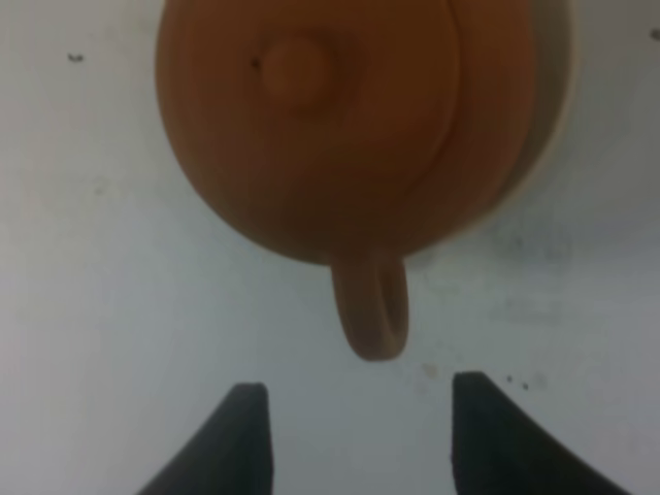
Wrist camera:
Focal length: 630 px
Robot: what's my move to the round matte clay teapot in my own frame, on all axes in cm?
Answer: Right by 0.2 cm, up by 4.8 cm, forward by 2.5 cm.
